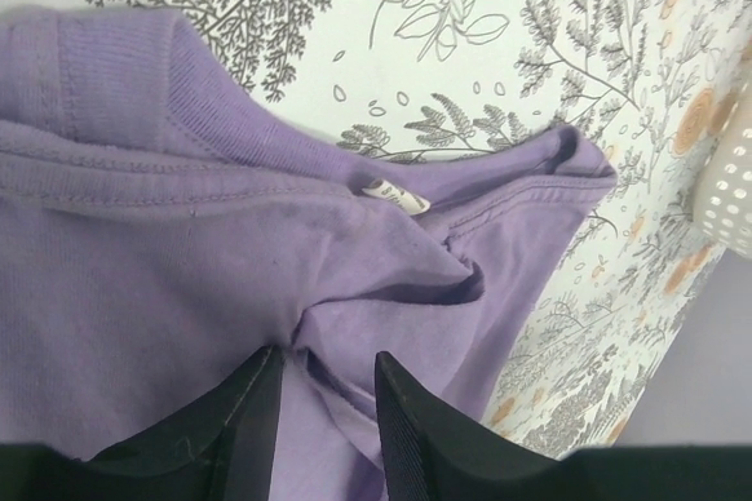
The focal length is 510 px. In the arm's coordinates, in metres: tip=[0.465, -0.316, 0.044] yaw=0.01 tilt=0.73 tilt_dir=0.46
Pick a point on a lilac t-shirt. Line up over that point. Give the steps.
Lilac t-shirt: at (127, 315)
Going straight down, the gripper lands at: (306, 344)
Error right in the picture ≈ -0.047 m
Error up in the picture ≈ 0.027 m
Picture right, in the arm's axes = (cos(yaw), sin(yaw)) = (cos(0.01), sin(0.01)) = (1.000, 0.010)
Picture up, in the arm's axes = (-sin(yaw), cos(yaw)) = (-0.010, 1.000)
Move = error right * picture right + error up * picture up = -0.047 * (1.000, 0.010) + 0.027 * (-0.010, 1.000) = (-0.047, 0.027) m
New position = tip + move = (0.465, -0.316) + (-0.047, 0.027) = (0.418, -0.289) m
Distance to move = sqrt((-0.047)^2 + 0.027^2) = 0.054 m
Lined up before the move (within 0.02 m)? 0.054 >= 0.02, so no
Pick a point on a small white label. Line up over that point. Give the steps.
Small white label: at (411, 203)
Going straight down, the gripper lands at: (306, 344)
Error right in the picture ≈ 0.039 m
Error up in the picture ≈ 0.036 m
Picture right, in the arm's axes = (cos(yaw), sin(yaw)) = (cos(0.01), sin(0.01)) = (1.000, 0.010)
Picture up, in the arm's axes = (-sin(yaw), cos(yaw)) = (-0.010, 1.000)
Move = error right * picture right + error up * picture up = 0.039 * (1.000, 0.010) + 0.036 * (-0.010, 1.000) = (0.039, 0.036) m
New position = tip + move = (0.465, -0.316) + (0.039, 0.036) = (0.504, -0.280) m
Distance to move = sqrt(0.039^2 + 0.036^2) = 0.053 m
Lined up before the move (within 0.02 m)? 0.053 >= 0.02, so no
